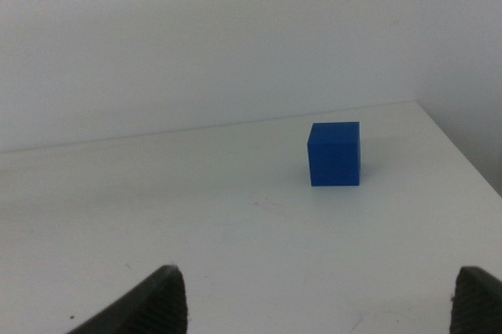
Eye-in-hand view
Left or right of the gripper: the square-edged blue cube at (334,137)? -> right
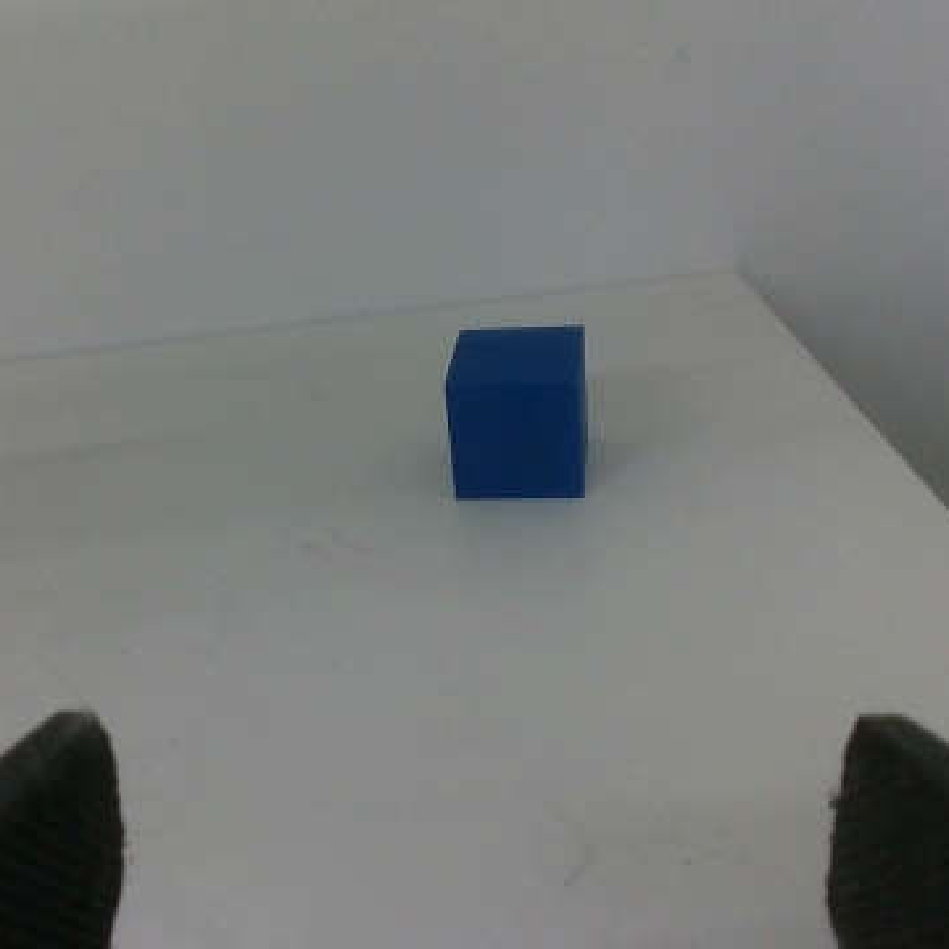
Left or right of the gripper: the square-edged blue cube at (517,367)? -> right
